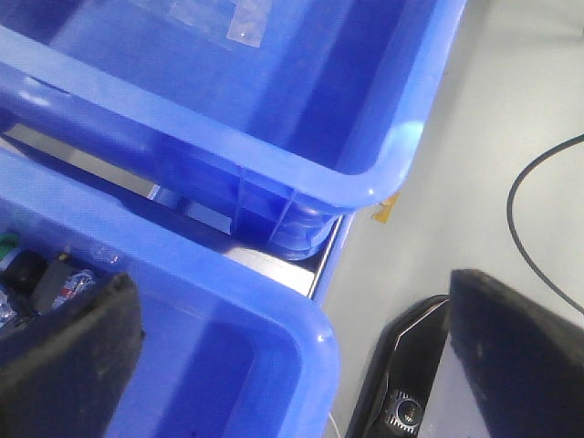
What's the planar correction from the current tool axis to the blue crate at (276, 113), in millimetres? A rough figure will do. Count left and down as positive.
9, -8
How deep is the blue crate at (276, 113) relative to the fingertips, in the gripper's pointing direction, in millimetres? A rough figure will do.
281
